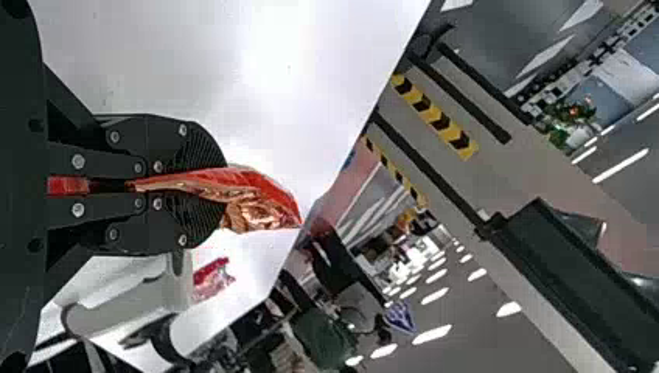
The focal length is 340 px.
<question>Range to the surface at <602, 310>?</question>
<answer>About 1.4 m.</answer>
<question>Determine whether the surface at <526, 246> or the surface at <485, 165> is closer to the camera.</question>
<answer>The surface at <526, 246>.</answer>
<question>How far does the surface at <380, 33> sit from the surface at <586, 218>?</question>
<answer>About 1.6 m.</answer>
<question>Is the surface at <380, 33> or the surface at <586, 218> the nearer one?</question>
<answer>The surface at <380, 33>.</answer>
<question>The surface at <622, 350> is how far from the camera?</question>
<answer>About 1.3 m.</answer>
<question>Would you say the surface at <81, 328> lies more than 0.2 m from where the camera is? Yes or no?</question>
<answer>Yes.</answer>
